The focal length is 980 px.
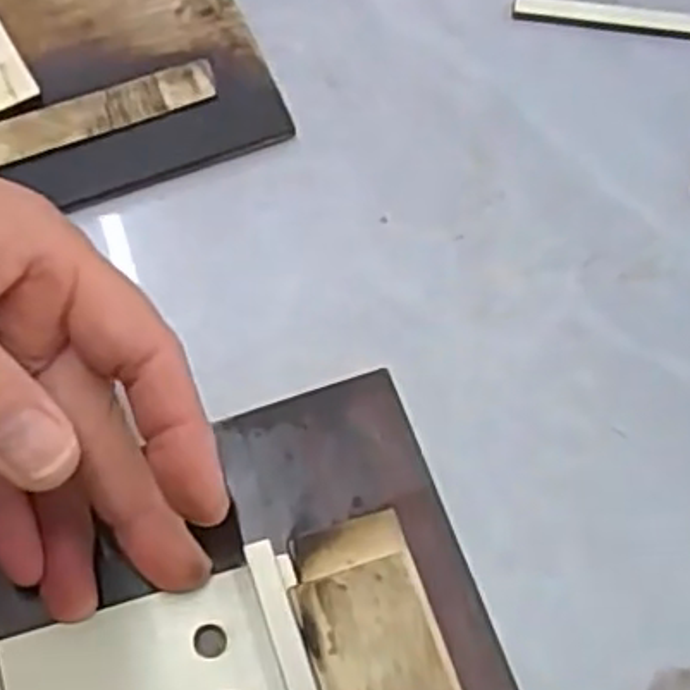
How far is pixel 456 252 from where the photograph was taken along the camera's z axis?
0.319 metres

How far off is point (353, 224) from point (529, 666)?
147mm

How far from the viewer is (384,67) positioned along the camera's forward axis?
0.349 meters

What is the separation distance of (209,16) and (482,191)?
0.114m

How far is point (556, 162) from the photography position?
33.5cm

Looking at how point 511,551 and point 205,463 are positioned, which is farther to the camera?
point 511,551

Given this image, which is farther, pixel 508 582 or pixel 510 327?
pixel 510 327

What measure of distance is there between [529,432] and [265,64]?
6.07 inches

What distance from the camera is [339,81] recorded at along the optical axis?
0.347 metres

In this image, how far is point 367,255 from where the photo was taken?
1.044 ft

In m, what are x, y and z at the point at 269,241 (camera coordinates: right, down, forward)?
(-0.025, -0.033, 0.319)

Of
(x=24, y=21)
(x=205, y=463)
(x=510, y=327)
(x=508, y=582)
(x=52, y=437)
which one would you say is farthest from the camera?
(x=24, y=21)

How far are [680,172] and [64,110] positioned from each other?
0.667 ft

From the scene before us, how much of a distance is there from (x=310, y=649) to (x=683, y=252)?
176 millimetres

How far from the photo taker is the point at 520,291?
12.42 inches

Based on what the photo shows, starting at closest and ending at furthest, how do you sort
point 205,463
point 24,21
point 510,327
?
point 205,463 → point 510,327 → point 24,21

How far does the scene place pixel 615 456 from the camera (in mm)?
294

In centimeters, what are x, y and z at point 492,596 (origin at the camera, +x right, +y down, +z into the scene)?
(4.2, 7.1, 27.4)

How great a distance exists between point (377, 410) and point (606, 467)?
7.1cm

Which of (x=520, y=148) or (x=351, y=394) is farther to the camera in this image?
(x=520, y=148)

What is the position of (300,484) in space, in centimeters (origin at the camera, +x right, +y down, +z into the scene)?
(-1.3, 4.0, 27.8)

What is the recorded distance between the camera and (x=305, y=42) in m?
0.353

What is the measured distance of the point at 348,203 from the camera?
1.067 ft
